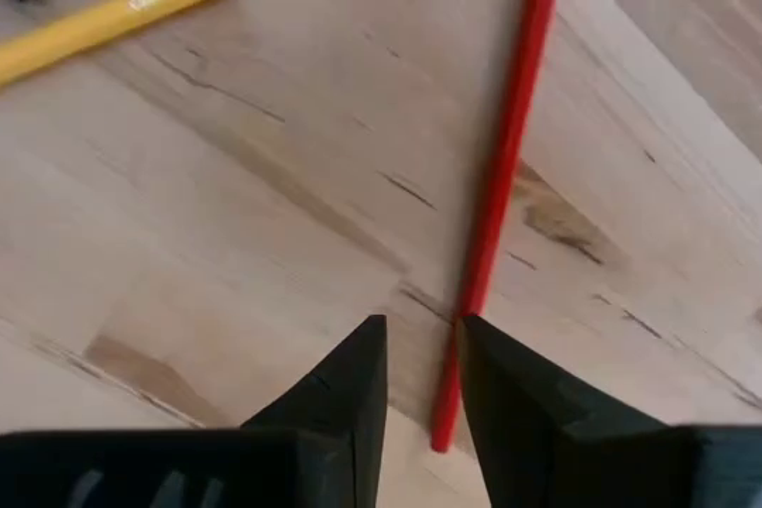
> If the gripper needs to reach the yellow pencil seen at x=91, y=27, does it go right or left from the camera's viewpoint?
A: right
B: left
B: left
> Listing the yellow pencil seen at x=91, y=27 and the red pencil seen at x=470, y=297 by position from left to right, someone accidentally reversed the order. Which ended up last, the red pencil seen at x=470, y=297 or the yellow pencil seen at x=91, y=27?
A: the red pencil
B: the yellow pencil
B: the yellow pencil
